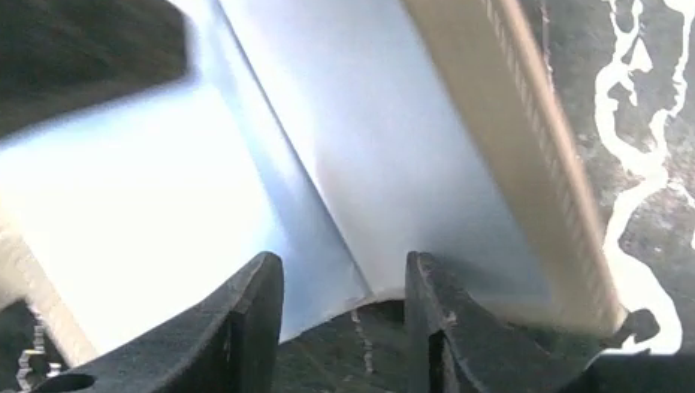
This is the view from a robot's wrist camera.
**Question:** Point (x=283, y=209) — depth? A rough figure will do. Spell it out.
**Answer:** Seven inches.

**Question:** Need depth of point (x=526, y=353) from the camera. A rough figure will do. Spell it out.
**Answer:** Three inches.

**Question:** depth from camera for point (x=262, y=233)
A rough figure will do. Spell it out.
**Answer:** Seven inches.

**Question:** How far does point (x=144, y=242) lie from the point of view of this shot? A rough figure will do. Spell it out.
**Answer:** Seven inches.

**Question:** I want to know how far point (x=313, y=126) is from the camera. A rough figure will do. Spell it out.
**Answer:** Six inches.

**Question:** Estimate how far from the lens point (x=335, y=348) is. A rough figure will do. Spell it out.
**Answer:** Seven inches.

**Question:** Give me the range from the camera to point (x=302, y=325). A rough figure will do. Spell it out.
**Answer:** Seven inches.

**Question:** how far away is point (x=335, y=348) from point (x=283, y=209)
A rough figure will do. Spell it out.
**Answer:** Two inches.

